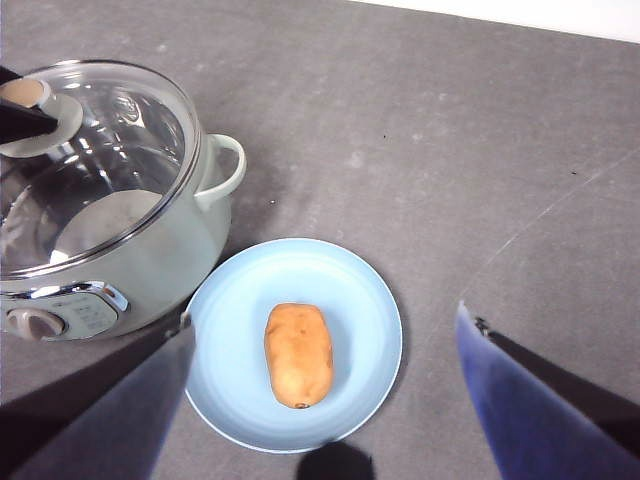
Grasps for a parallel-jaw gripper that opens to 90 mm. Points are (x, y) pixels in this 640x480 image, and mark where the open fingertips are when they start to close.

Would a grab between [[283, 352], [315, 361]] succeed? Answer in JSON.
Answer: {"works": false, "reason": "too_narrow"}

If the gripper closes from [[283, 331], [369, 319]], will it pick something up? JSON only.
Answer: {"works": false, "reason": "finger_hits_object"}

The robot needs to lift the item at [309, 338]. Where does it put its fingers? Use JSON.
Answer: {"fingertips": [[255, 362], [345, 350]]}

